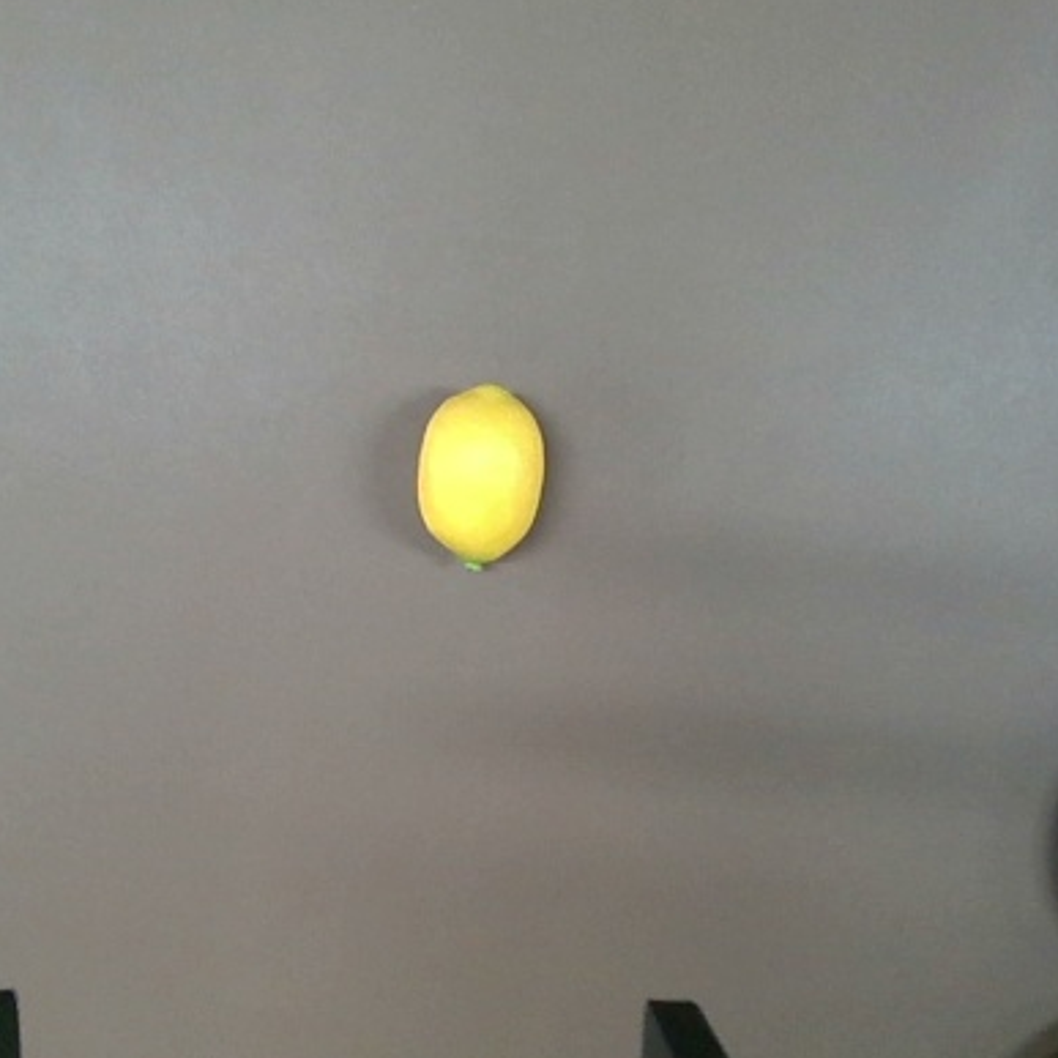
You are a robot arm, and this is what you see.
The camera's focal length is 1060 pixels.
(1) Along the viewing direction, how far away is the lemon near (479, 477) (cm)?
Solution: 51.1cm
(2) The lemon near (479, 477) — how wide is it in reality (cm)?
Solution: 6.0cm
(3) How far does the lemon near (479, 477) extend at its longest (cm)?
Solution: 8.9cm
